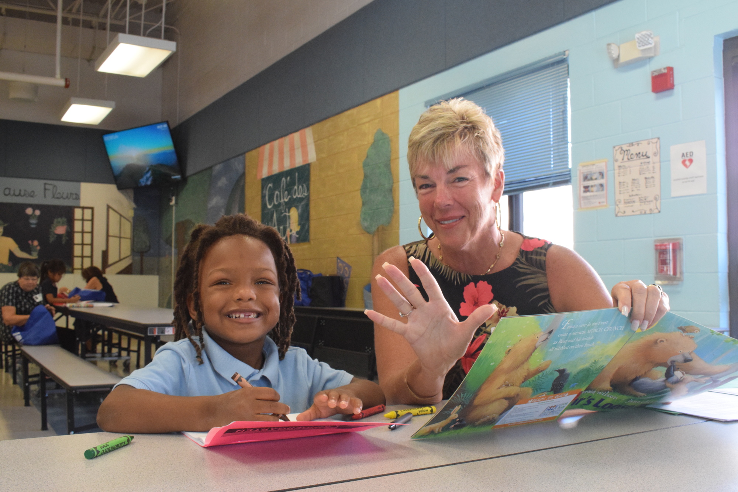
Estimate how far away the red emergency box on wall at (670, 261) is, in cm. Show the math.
Edge pixels: (668, 238), (668, 284)
True size ~ 21.6 cm
Size in the image = 284 - 238 = 46 px
Focal length ~ 590 px
Distance = focal length * true size / size in the image = 590 * 21.6 / 46 = 277.0 cm
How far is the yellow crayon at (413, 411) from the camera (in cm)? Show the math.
Edge pixels: (384, 416), (436, 408)
True size ~ 9.5 cm
Size in the image = sqrt((436 - 384)**2 + (416 - 408)**2) = 53 px
Distance = focal length * true size / size in the image = 590 * 9.5 / 53 = 105.8 cm
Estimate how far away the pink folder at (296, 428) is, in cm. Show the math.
Edge pixels: (196, 443), (387, 423)
True size ~ 27.3 cm
Size in the image = sqrt((387 - 196)**2 + (443 - 423)**2) = 192 px
Distance = focal length * true size / size in the image = 590 * 27.3 / 192 = 83.9 cm
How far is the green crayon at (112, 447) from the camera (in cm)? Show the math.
Edge pixels: (84, 456), (134, 437)
True size ~ 7.1 cm
Size in the image = sqrt((134 - 84)**2 + (456 - 437)**2) = 53 px
Distance = focal length * true size / size in the image = 590 * 7.1 / 53 = 79.0 cm
